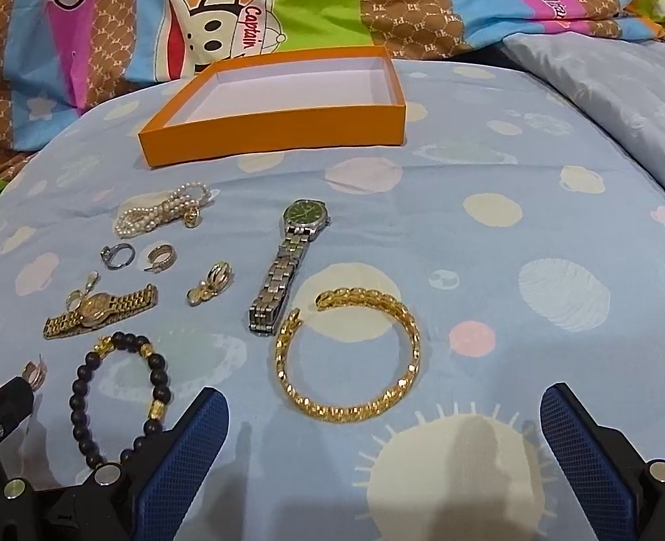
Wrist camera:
### Find the orange box. Give the pixel, then the depth in millimetres. Return JSON.
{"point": [274, 129], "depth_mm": 265}

### Give me the depth of the spot at (615, 326). Give it in millimetres. Return JSON.
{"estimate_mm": 143}

### Where in the image can you see a blue bedsheet? Return JSON.
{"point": [509, 264]}

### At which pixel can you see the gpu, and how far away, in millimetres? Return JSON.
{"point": null, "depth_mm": null}

